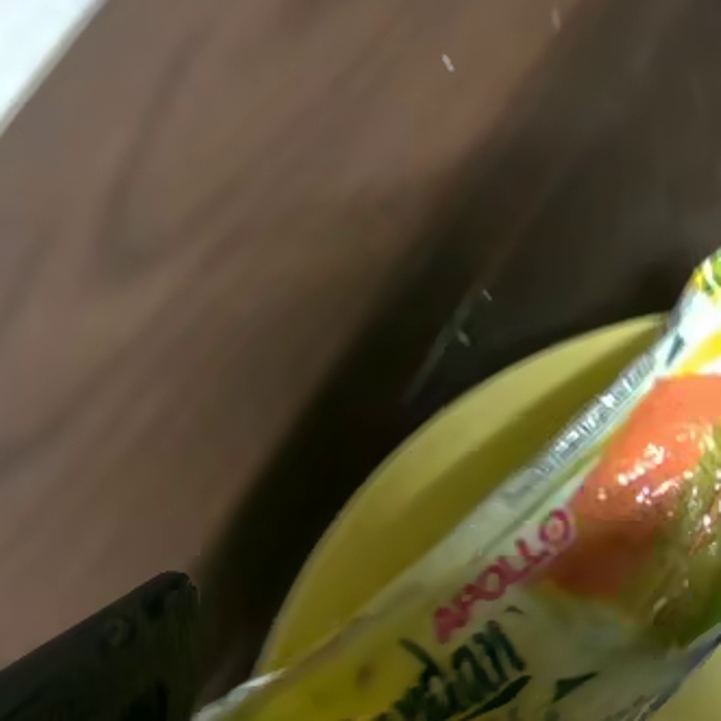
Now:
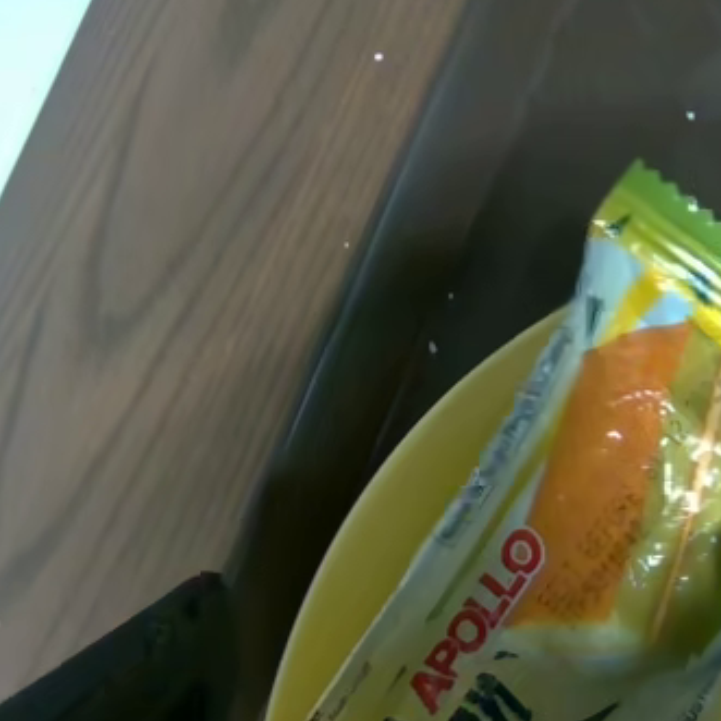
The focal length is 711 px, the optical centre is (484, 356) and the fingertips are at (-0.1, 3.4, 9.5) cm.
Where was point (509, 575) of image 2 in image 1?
[539, 545]
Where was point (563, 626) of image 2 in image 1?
[571, 598]
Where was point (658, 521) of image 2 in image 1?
[676, 532]
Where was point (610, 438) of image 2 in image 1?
[656, 455]
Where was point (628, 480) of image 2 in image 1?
[660, 492]
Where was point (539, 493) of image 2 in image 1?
[585, 483]
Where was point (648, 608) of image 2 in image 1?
[647, 601]
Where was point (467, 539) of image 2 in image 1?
[523, 504]
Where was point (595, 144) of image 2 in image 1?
[644, 191]
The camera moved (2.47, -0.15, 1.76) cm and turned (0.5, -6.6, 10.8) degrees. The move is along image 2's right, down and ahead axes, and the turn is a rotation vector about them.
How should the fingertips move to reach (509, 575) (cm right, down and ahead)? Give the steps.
Match in image 1: (539, 545)
Lens distortion: small
With the camera's turn undone = (539, 545) rotated by (-0.5, 6.6, -10.8) degrees = (658, 533)
Parallax in x = 658 - 509 = 149 px
Pixels from centre = 658 - 484 = 174 px
Depth = (focal length * move right - pixels from centre * move ahead) / parallax = (711 * 2.47 - 174 * 1.76) / 149 = (1756.17 - 306.24) / 149 = 1449.93 / 149 = 9.7 cm
Right of the camera = (x - centre x) * depth / focal length = (509 - 484) * 9.7 / 711 = 0.3 cm
Down from the camera = (y - centre y) * depth / focal length = (575 - 356) * 9.7 / 711 = 3.0 cm
From the fingertips = (right, down, depth) - fingertips = (0.3, 3.0, 9.7) - (-0.1, 3.4, 9.5) = (0.4, -0.4, 0.2) cm
Between the fingers? yes
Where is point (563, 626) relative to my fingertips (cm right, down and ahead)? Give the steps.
Match in image 1: (571, 598)
Lens distortion: small
With the camera's turn undone = (571, 598) rotated by (-0.5, 6.6, -10.8) degrees = (702, 582)
Parallax in x = 702 - 563 = 139 px
Pixels from centre = 702 - 484 = 218 px
Depth = (focal length * move right - pixels from centre * move ahead) / parallax = (711 * 2.47 - 218 * 1.76) / 139 = (1756.17 - 383.68) / 139 = 1372.49 / 139 = 9.9 cm
Right of the camera = (x - centre x) * depth / focal length = (563 - 484) * 9.9 / 711 = 1.1 cm
Down from the camera = (y - centre y) * depth / focal length = (626 - 356) * 9.9 / 711 = 3.8 cm
From the fingertips = (right, down, depth) - fingertips = (1.1, 3.8, 9.9) - (-0.1, 3.4, 9.5) = (1.2, 0.4, 0.4) cm
Between the fingers? yes
